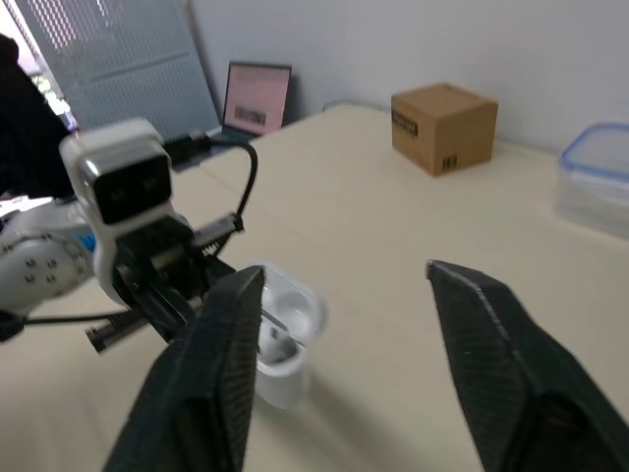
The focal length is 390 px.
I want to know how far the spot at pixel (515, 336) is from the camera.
6.5 centimeters.
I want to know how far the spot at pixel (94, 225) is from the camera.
21.2 centimeters.
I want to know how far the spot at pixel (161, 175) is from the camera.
21.4 centimeters.
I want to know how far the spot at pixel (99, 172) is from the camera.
18.9 centimeters.
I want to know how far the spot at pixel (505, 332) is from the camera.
6.6 centimeters.
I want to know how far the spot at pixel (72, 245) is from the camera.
28.3 centimeters.
